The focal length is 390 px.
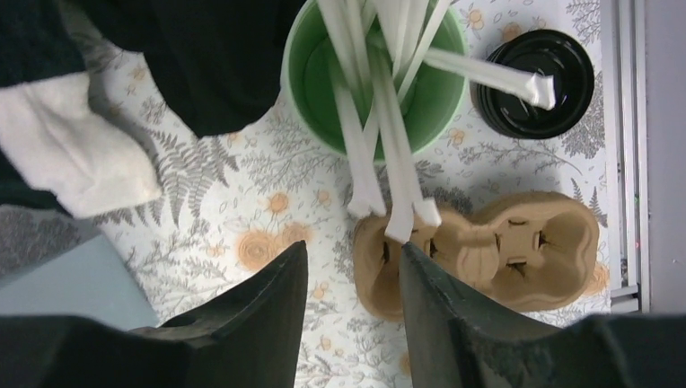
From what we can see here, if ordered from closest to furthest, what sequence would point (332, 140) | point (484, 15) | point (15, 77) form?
point (332, 140) < point (15, 77) < point (484, 15)

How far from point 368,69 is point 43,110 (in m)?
0.239

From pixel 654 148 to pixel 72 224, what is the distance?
630mm

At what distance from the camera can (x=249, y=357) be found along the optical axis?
6.8cm

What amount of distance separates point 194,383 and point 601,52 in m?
0.445

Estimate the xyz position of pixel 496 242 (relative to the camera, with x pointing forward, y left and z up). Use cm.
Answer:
(37.5, -15.0, -4.7)

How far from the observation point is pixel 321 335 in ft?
1.405

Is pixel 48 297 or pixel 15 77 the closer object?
pixel 15 77

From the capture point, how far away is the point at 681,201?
408 millimetres

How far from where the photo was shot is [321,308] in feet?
1.381

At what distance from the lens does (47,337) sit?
33 millimetres

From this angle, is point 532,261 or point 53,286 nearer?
point 53,286

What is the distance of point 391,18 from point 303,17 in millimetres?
51

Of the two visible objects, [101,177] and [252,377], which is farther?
[101,177]

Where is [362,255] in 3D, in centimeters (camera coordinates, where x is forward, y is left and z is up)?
(33.1, -1.7, -5.3)

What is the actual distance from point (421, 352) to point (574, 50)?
1.072ft

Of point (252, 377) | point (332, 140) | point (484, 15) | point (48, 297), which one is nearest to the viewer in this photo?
point (252, 377)

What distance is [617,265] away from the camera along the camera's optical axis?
43.7 cm

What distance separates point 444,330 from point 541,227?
0.346 metres

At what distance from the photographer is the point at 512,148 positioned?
0.387 metres

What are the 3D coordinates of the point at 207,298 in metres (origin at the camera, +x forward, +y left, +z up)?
(0.415, 0.144, -0.112)

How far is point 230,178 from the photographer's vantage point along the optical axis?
1.268 feet

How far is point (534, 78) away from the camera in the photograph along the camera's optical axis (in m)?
0.167
